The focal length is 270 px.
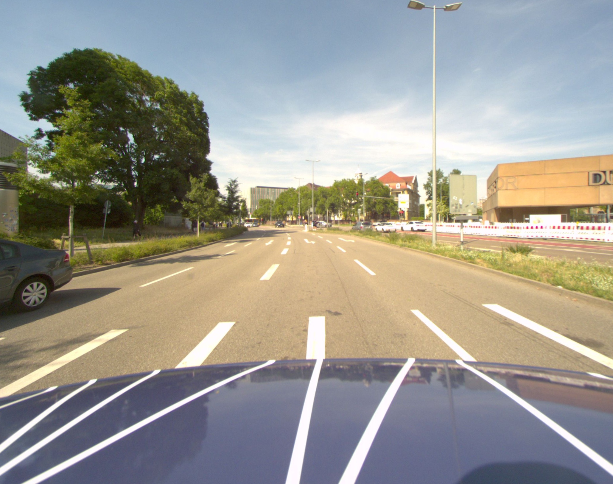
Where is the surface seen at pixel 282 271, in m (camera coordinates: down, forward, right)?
(0.98, 9.34, -0.79)

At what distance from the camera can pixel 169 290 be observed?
7391mm

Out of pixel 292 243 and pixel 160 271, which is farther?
pixel 292 243

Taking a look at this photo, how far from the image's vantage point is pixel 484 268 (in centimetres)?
780

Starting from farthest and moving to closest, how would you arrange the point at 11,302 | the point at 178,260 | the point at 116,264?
1. the point at 178,260
2. the point at 116,264
3. the point at 11,302

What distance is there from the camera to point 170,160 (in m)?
27.5

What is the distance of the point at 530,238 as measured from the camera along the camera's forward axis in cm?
2100

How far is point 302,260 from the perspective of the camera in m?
11.8

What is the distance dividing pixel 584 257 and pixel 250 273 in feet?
44.4

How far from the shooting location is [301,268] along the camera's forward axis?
9.97 meters

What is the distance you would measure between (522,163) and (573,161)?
4.14m

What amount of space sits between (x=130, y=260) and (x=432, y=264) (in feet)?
39.8

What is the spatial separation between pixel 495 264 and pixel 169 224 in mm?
45698

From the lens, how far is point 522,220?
3014 centimetres

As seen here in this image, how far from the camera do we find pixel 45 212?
94.7 feet

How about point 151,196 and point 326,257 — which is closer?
point 326,257

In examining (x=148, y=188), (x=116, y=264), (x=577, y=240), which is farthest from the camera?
(x=148, y=188)

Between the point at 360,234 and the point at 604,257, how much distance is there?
59.8 feet

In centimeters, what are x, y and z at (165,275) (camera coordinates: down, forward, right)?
(110, 949, -472)

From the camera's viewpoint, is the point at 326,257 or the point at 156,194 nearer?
the point at 326,257

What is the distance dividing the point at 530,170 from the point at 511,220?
6.50 m

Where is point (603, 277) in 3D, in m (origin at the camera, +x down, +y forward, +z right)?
(0.87, 6.38, 7.32)

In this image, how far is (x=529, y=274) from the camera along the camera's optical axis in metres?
7.07
